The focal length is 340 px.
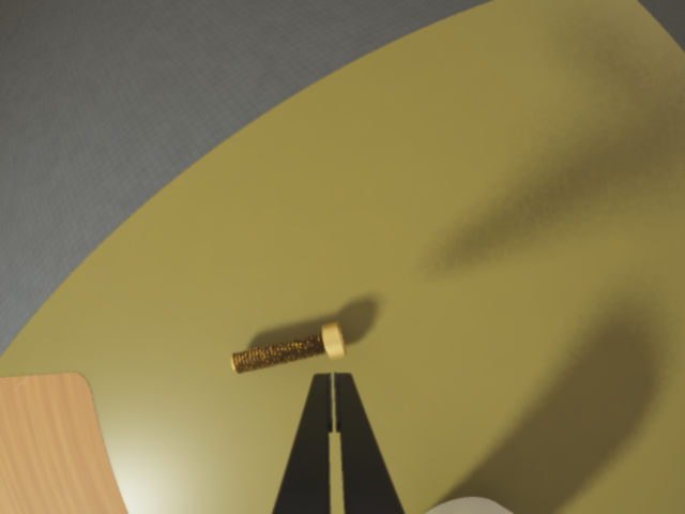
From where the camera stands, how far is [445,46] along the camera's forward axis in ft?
0.59

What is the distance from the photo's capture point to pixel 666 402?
0.14 m

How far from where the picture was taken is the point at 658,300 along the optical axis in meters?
0.15

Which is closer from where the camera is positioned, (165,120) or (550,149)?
(550,149)

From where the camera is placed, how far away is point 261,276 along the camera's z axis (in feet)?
0.51

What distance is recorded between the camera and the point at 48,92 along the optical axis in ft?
3.13

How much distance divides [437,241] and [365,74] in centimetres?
10.3

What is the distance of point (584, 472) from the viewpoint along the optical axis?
0.439 feet

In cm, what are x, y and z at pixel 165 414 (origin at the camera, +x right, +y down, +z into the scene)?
(-8.8, 7.8, 14.2)

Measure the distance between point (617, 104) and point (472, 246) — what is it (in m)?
0.18

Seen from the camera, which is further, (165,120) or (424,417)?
(165,120)

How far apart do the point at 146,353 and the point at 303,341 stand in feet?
0.27

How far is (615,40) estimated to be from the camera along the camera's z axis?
0.19m

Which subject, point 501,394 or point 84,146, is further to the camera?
point 84,146

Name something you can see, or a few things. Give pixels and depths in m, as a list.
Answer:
- bolt [292, 350]: 0.137 m

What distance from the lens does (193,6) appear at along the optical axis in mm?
1007

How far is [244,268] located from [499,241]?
0.12 m

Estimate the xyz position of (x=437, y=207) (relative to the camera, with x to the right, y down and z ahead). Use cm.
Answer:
(4.6, -2.4, 16.1)
